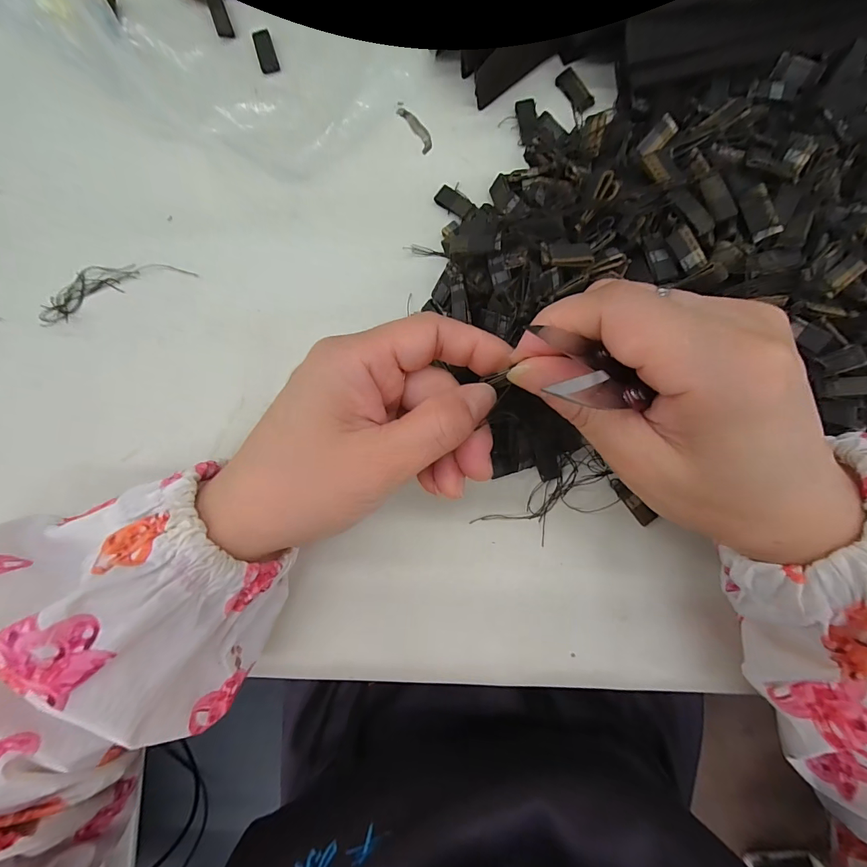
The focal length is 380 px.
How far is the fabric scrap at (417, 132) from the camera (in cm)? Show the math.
Endpoints: (400, 105), (430, 151)
Physical size ≈ 3.0 cm
Size in pixels = √((430 - 400)² + (151 - 105)²) = 55 px
Distance = focal length × physical size / size in pixels = 380 × 3.0 / 55 = 20.7 cm
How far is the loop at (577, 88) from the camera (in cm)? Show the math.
Endpoints: (561, 72), (587, 110)
Physical size ≈ 2.5 cm
Size in pixels = √((587 - 561)² + (110 - 72)²) = 46 px
Distance = focal length × physical size / size in pixels = 380 × 2.5 / 46 = 20.7 cm
